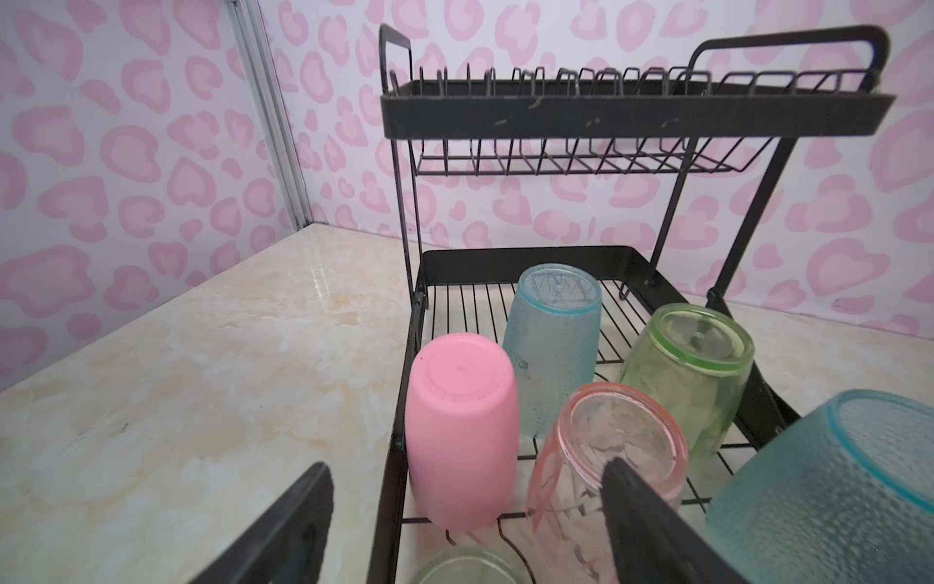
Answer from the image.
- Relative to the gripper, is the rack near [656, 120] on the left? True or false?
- false
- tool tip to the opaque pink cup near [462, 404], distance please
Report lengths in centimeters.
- approximately 7.2 cm
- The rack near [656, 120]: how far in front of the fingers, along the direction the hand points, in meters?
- approximately 0.120 m
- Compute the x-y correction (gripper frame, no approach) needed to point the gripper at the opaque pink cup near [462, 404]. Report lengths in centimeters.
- 0.2 cm left and 3.4 cm down
